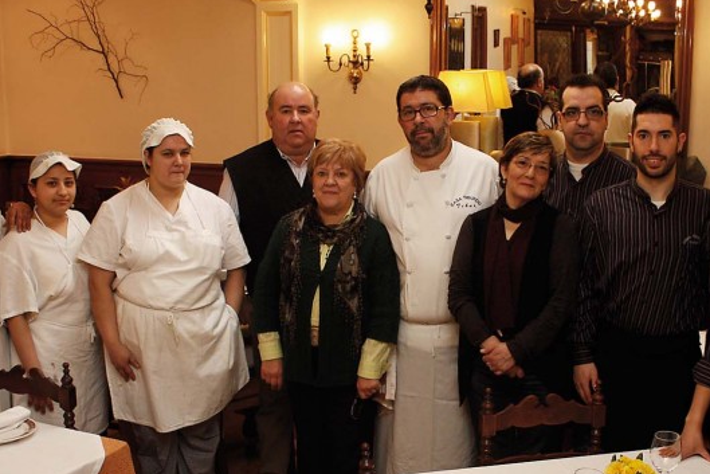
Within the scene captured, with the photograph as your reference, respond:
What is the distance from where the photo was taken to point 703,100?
5.69m

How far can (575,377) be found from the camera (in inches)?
118

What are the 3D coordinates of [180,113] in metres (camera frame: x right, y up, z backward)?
(-1.28, 0.91, -6.99)

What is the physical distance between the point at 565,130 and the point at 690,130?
9.56 feet

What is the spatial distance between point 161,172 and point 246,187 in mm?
522

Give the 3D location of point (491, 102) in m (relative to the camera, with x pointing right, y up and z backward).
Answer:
(0.80, 0.78, -5.49)

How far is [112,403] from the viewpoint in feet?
11.3

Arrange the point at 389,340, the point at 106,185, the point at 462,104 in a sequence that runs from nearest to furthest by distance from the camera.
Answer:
the point at 389,340 < the point at 462,104 < the point at 106,185

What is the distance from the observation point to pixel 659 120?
280 centimetres

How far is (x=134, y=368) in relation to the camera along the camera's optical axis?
333cm

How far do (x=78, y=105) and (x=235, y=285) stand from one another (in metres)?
4.24

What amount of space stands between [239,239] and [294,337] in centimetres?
55

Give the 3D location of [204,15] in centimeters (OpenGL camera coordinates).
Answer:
(-107, 157, -679)

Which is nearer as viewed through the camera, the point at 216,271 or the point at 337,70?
the point at 216,271

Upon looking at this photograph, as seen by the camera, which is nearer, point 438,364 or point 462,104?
point 438,364

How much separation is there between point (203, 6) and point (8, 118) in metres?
1.88

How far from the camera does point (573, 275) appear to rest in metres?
2.89

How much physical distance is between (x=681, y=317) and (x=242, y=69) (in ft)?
14.8

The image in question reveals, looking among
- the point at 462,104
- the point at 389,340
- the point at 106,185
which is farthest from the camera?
the point at 106,185

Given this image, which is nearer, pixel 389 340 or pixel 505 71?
pixel 389 340

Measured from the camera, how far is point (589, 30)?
585 centimetres

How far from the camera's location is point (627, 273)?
112 inches

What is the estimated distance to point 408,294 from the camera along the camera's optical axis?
10.4 feet
